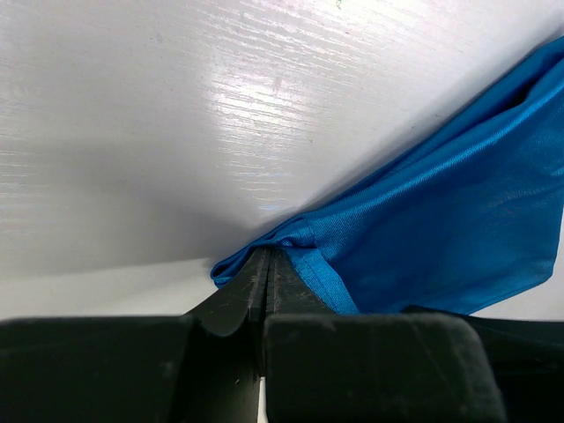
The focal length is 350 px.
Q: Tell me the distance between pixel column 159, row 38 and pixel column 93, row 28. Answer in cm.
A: 1.4 centimetres
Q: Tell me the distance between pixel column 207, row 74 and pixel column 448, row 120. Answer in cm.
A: 10.4 centimetres
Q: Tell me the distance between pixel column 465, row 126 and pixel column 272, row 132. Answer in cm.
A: 8.6 centimetres
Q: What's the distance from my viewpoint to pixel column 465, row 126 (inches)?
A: 5.7 inches
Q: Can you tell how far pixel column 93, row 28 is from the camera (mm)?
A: 78 millimetres
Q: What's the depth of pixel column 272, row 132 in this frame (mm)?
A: 115 millimetres
